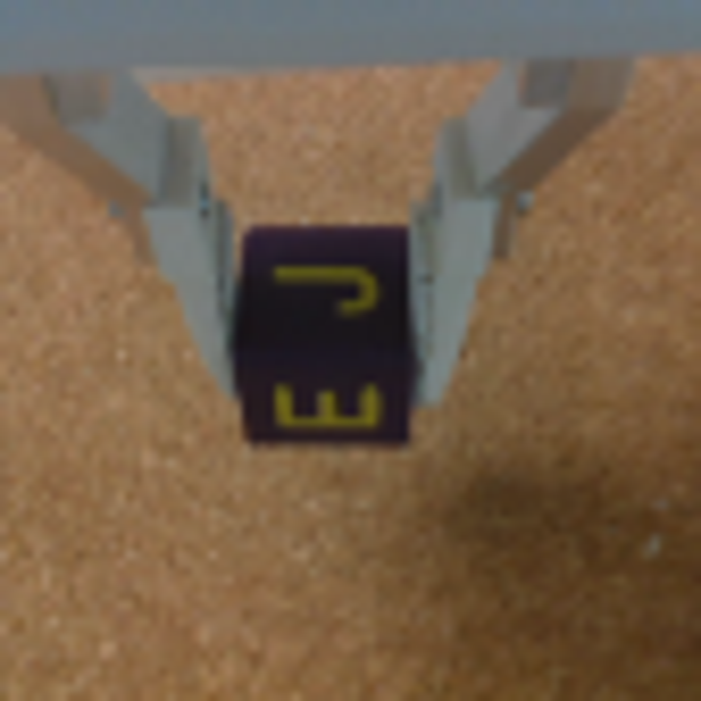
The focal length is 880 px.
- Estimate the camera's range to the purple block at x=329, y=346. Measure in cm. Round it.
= 17
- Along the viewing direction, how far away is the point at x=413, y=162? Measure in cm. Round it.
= 33
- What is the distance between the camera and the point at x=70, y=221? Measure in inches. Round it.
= 14
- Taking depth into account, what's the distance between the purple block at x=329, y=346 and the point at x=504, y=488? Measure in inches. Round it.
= 4
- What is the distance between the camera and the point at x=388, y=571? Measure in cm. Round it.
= 25
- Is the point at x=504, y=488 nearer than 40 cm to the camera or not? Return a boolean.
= true
